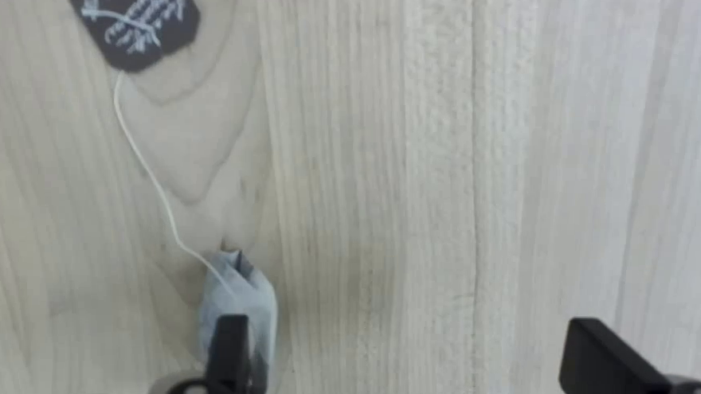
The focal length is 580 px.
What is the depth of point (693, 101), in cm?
19.6
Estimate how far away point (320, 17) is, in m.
0.163
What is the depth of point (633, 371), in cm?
12.7
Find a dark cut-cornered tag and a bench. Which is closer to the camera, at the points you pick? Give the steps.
Dark cut-cornered tag: pixel (139, 27), depth ≈ 15.4 cm
Bench: pixel (461, 197), depth ≈ 19.3 cm
Compare the depths: 15.4 < 19.3
Closer to the camera: dark cut-cornered tag
